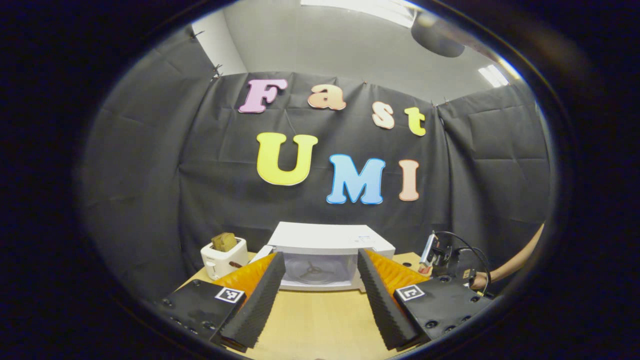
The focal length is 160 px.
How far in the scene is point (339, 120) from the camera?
949 mm

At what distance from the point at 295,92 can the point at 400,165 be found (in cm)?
92.0

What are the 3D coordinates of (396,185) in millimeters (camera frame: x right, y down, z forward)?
(506, 20, 983)

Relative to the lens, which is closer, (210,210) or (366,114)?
(210,210)

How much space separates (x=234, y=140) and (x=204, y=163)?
0.793 ft

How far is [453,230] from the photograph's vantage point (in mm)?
813

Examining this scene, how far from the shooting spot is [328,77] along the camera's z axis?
0.981 m

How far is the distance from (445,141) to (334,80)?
3.570ft

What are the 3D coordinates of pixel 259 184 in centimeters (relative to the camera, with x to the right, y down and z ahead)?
(-33.1, 0.7, 83.0)

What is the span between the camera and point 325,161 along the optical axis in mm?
919

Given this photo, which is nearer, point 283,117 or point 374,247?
point 374,247

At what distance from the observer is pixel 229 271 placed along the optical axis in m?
0.434

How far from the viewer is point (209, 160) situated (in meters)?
0.760

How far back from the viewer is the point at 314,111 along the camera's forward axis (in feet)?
3.056

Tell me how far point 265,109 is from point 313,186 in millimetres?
643

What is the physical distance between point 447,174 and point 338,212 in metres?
0.950

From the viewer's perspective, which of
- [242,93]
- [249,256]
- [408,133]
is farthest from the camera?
[408,133]

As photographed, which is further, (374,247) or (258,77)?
(258,77)

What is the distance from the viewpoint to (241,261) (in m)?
0.550

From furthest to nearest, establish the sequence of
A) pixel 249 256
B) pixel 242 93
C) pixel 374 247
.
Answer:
pixel 242 93 > pixel 249 256 > pixel 374 247

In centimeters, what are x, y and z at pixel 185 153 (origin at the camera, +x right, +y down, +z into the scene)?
(-83.4, -20.9, 70.8)

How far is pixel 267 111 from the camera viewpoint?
0.877m

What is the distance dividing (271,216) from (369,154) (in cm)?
72.7
